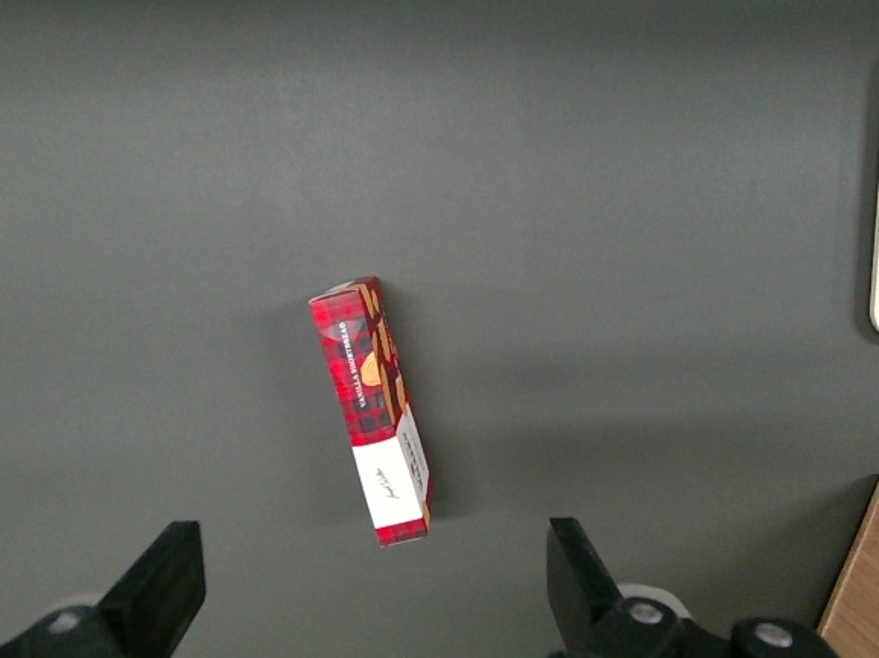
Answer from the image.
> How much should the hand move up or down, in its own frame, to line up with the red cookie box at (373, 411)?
6.0 centimetres down
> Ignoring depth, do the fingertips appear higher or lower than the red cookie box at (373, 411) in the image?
lower
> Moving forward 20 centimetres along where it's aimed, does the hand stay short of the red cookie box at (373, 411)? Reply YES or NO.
YES
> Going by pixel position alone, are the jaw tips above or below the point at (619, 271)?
below
